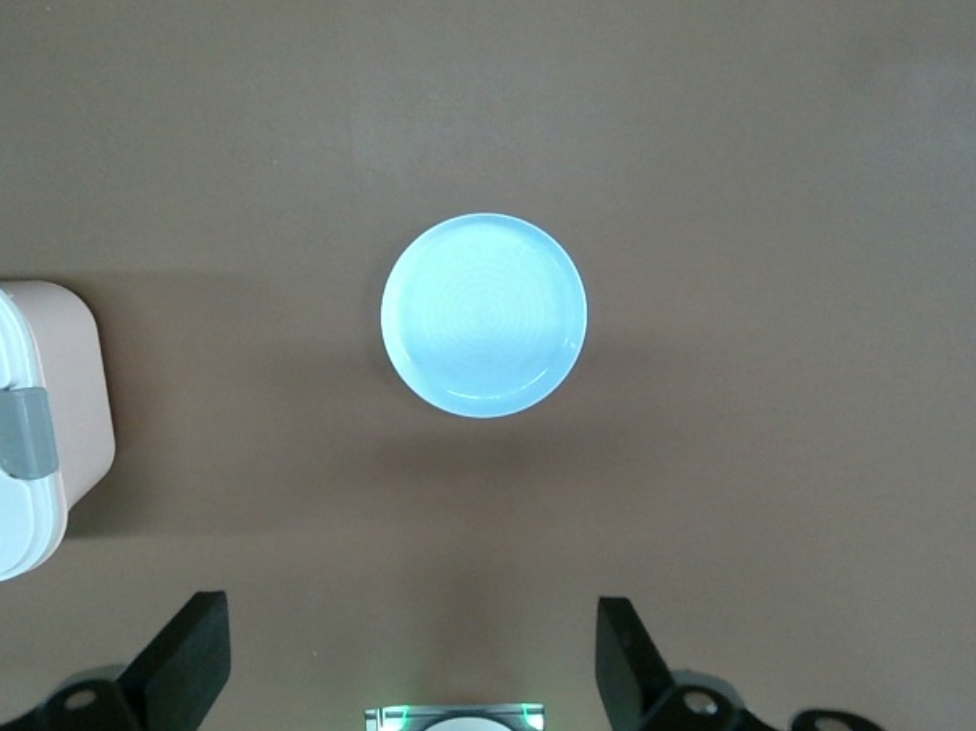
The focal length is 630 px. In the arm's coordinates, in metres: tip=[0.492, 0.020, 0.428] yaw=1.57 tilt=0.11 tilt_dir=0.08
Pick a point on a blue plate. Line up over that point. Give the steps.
Blue plate: pixel (483, 303)
Where the gripper would land: (440, 346)
Offset right in the picture ~ 0.040 m
Offset up in the picture ~ 0.038 m
Picture right, in the arm's axes = (cos(yaw), sin(yaw)) = (cos(1.57), sin(1.57)) = (0.001, 1.000)
Picture up, in the arm's axes = (-sin(yaw), cos(yaw)) = (-1.000, 0.001)
Move = offset right * picture right + offset up * picture up = 0.040 * (0.001, 1.000) + 0.038 * (-1.000, 0.001) = (-0.038, 0.040) m
Target = tip + move = (0.492, 0.020) + (-0.038, 0.040) = (0.454, 0.060) m
Distance to move = sqrt((-0.038)**2 + 0.040**2) = 0.055 m
Lined up to begin with (within 0.02 m)? 0.055 >= 0.02, so no
